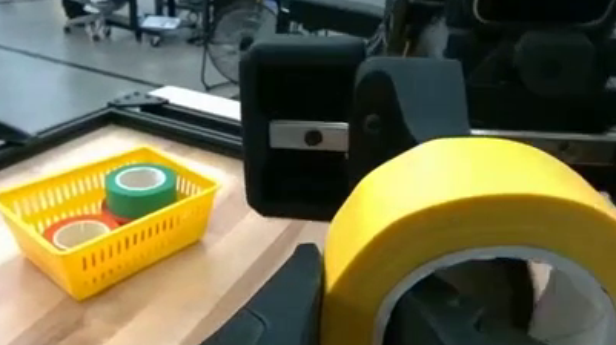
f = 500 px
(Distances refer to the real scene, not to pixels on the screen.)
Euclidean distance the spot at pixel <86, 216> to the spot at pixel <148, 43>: 4070 mm
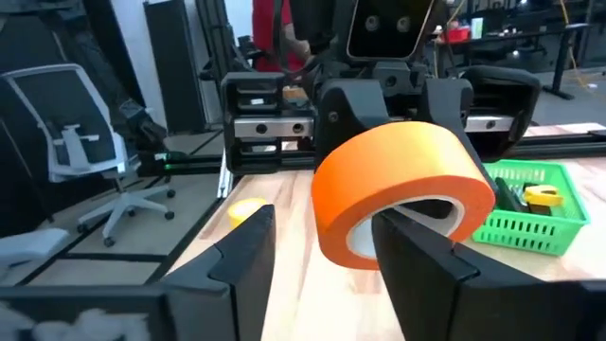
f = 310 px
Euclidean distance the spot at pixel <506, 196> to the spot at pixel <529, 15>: 4190 mm
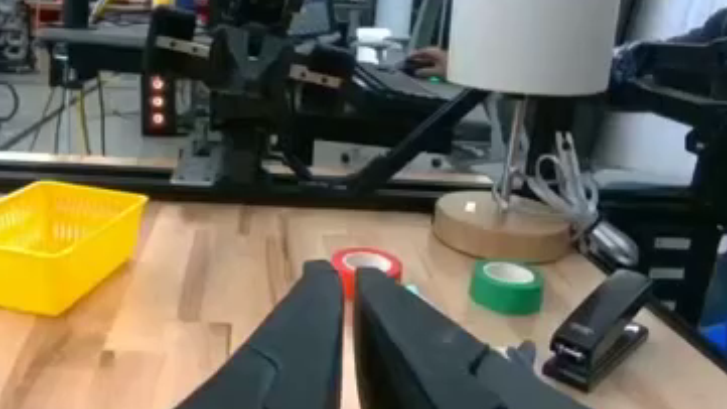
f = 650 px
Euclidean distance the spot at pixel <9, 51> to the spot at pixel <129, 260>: 3439 mm
